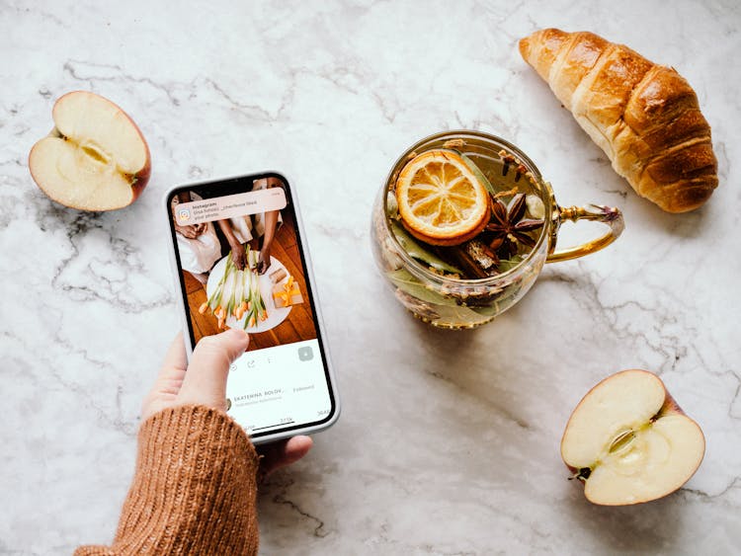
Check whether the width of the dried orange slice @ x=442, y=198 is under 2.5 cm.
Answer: no
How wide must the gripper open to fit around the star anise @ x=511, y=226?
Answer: I'd estimate 3.5 cm.
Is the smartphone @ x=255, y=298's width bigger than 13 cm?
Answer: no
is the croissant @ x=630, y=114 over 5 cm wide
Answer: yes
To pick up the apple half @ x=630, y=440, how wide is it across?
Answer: About 7.8 cm across.
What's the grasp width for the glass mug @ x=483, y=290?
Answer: Probably around 10.1 cm.
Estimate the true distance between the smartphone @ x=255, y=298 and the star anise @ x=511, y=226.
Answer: It's about 15.2 cm.
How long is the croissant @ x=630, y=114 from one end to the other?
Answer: Probably 14.2 cm.
